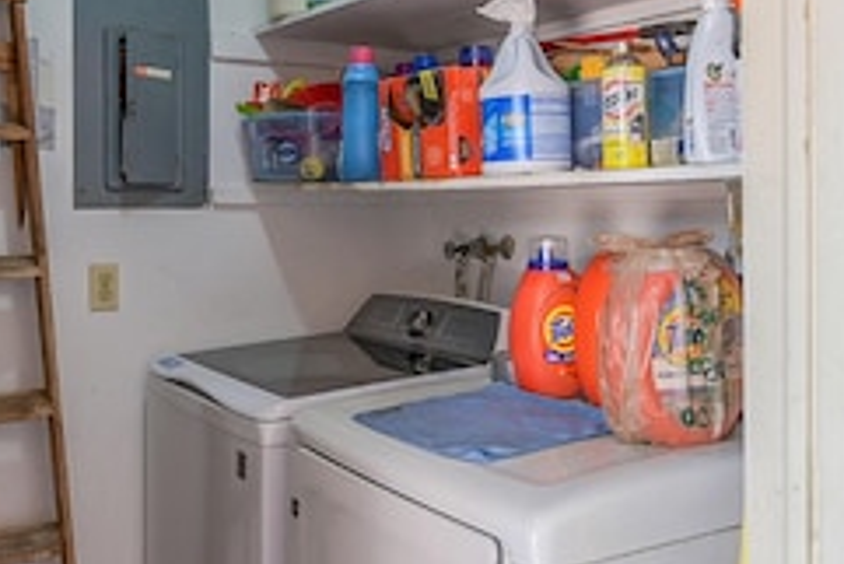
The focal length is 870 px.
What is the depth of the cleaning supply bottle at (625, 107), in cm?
148.6
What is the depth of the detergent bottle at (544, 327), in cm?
171.1
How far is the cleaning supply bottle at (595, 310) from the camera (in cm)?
160.0
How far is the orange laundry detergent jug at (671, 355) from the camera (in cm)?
139.3
